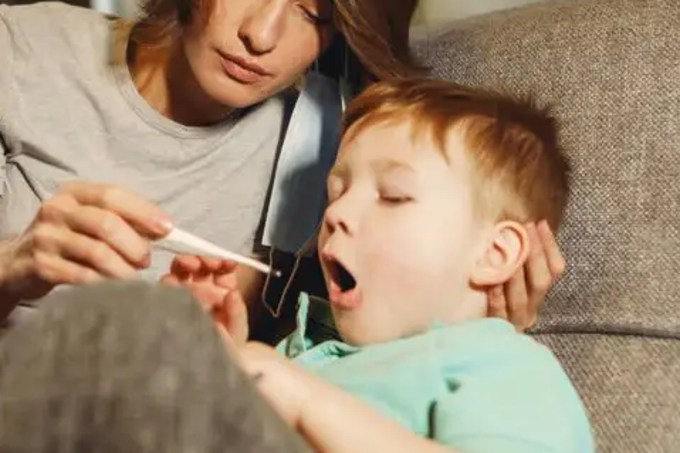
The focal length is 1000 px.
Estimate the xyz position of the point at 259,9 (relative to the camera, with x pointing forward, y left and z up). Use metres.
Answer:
(1.18, 0.10, 0.26)

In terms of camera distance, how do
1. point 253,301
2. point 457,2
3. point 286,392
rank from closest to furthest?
point 286,392 → point 253,301 → point 457,2

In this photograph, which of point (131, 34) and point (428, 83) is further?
point (131, 34)

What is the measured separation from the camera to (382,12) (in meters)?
1.24

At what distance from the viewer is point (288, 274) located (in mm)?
1325

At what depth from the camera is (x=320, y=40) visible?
4.10 ft

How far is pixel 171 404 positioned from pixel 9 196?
0.80m

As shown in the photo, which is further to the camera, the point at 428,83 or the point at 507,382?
the point at 428,83

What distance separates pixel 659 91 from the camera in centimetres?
114

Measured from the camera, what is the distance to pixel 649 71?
116 cm

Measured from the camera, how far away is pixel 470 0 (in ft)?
19.7

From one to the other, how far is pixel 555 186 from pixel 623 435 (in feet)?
0.84

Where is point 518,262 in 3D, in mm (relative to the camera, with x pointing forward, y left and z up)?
(1024, -175, -34)

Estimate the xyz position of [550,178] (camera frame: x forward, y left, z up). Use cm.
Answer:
(107, -22, 5)

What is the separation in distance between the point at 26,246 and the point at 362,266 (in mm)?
331

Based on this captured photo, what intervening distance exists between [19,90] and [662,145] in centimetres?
79

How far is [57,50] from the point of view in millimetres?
1312

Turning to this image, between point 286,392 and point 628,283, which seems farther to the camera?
point 628,283

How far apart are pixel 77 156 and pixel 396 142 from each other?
486 millimetres

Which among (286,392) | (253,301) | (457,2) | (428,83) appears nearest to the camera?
(286,392)

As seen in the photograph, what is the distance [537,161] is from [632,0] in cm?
29

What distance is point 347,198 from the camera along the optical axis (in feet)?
3.32

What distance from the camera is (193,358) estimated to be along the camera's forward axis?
23.2 inches
